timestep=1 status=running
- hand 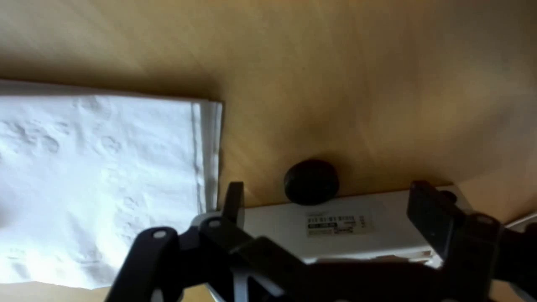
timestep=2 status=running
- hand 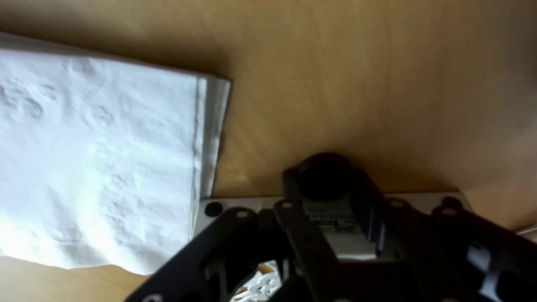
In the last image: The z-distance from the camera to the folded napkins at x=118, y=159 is 15 cm.
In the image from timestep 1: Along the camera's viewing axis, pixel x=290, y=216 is 18 cm out.
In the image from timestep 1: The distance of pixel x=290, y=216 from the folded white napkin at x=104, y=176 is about 10 cm.
